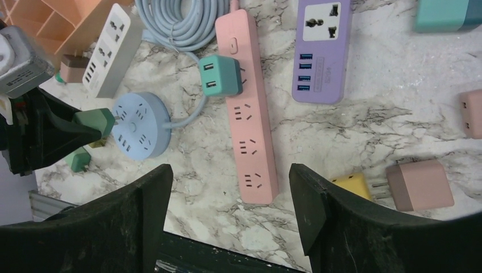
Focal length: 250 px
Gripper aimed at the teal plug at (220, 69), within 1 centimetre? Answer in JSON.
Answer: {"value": false}
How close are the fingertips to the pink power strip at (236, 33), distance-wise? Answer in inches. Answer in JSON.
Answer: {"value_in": 7.6}
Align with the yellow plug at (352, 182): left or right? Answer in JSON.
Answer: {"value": "right"}
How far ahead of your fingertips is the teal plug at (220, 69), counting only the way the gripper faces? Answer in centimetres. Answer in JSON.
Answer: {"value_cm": 13.2}
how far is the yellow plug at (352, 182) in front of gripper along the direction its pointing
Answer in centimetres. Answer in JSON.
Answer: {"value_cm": 4.4}
